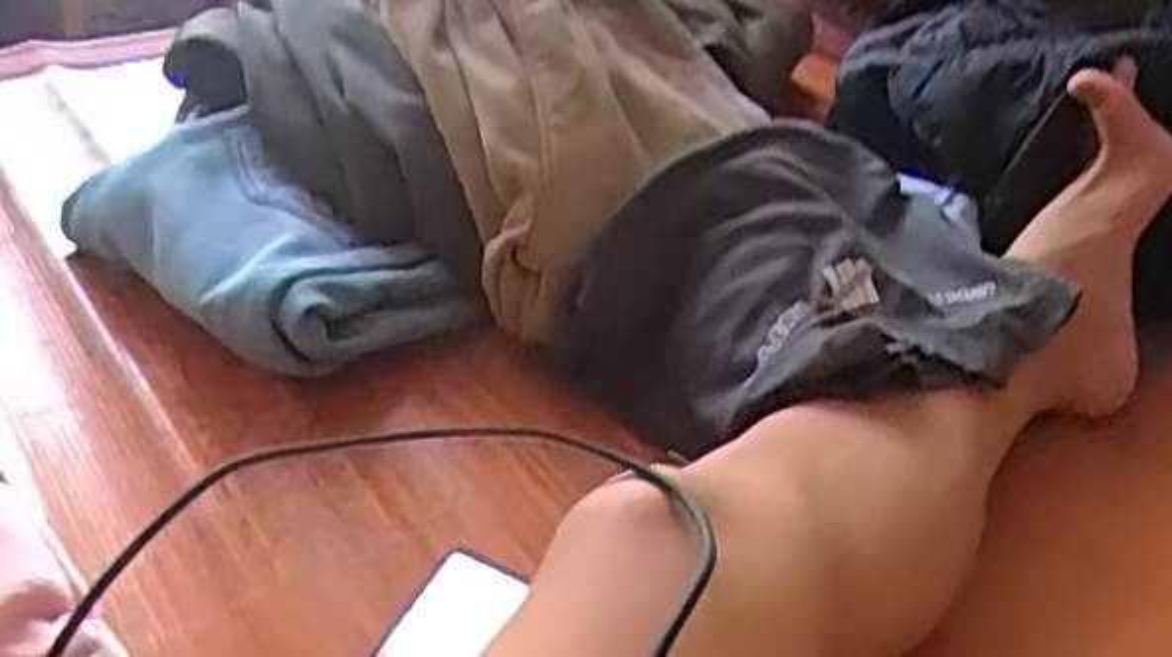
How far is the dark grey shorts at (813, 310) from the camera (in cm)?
74.3
